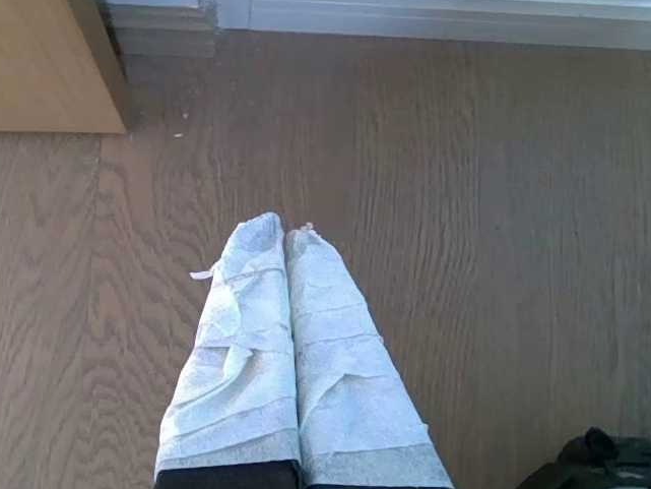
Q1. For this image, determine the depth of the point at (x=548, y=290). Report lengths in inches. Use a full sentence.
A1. The z-distance from the camera to the point at (x=548, y=290) is 28.4 in.

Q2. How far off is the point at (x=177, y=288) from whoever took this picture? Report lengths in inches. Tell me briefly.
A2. The point at (x=177, y=288) is at a depth of 25.7 in.

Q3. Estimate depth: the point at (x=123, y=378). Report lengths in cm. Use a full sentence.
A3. The distance between the lens and the point at (x=123, y=378) is 62.5 cm.

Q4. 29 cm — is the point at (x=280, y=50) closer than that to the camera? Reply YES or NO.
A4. NO

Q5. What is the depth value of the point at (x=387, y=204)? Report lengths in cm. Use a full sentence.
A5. Seen from the camera, the point at (x=387, y=204) lies at a depth of 70.9 cm.

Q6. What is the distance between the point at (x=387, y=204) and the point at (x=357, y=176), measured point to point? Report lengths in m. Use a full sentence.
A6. The segment joining the point at (x=387, y=204) and the point at (x=357, y=176) has a length of 0.042 m.

